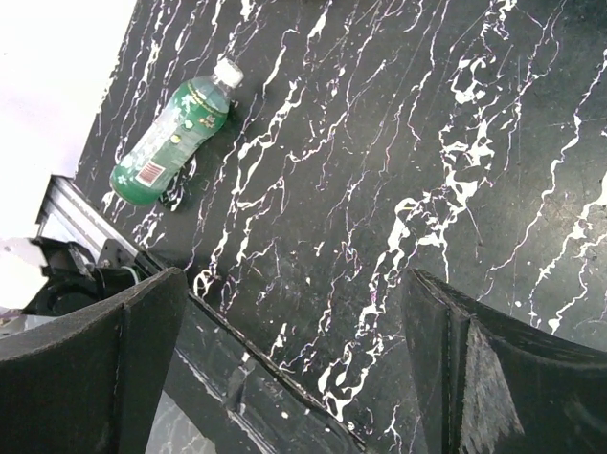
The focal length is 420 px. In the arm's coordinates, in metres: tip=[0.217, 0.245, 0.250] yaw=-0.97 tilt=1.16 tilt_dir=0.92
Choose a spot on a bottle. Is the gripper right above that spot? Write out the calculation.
Bottle: pixel (188, 121)
Going straight down, the gripper lands at: (466, 290)
Offset right in the picture: about -0.276 m
Offset up in the picture: about 0.195 m
Picture right, in the arm's axes = (cos(yaw), sin(yaw)) = (cos(-0.97), sin(-0.97)) = (0.565, -0.825)
Picture up, in the arm's axes = (-sin(yaw), cos(yaw)) = (0.825, 0.565)
Move = offset right * picture right + offset up * picture up = -0.276 * (0.565, -0.825) + 0.195 * (0.825, 0.565) = (0.005, 0.338) m
New position = tip + move = (0.217, 0.245) + (0.005, 0.338) = (0.222, 0.583) m
Distance to move = sqrt(0.005^2 + 0.338^2) = 0.338 m
Lined up (within 0.02 m)? 0.338 >= 0.02, so no
